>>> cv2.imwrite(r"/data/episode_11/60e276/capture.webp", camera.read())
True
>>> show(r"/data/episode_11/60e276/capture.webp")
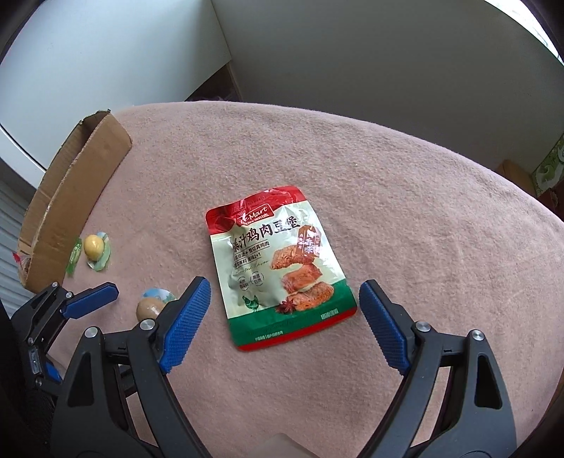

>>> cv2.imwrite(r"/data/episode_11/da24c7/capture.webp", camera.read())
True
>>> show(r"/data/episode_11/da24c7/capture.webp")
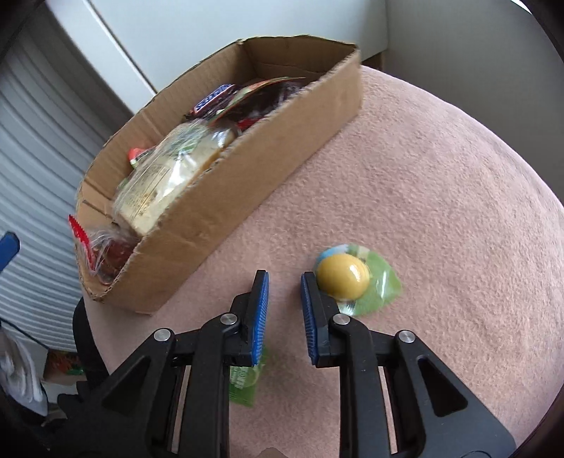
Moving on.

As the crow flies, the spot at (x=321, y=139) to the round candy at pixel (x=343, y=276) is 9.9 cm.
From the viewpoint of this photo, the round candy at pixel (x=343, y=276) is 10.4 cm away.
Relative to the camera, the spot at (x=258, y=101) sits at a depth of 14.6 cm.
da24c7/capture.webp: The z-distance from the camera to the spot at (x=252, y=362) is 6.3 cm.
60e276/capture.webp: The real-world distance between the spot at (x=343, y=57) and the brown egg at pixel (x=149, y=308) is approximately 63.3 cm.
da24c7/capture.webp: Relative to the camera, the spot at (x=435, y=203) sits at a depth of 11.8 cm.
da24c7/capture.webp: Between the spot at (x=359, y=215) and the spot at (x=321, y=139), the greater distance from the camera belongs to the spot at (x=321, y=139).
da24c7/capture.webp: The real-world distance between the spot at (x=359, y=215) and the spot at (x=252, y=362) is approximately 10.3 cm.
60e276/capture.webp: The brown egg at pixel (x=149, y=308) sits 12.0 cm from the camera.
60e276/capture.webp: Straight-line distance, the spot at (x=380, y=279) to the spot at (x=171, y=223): 15.9 cm.
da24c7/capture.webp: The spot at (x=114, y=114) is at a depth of 26.3 cm.
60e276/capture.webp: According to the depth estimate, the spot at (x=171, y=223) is 16.1 cm from the camera.
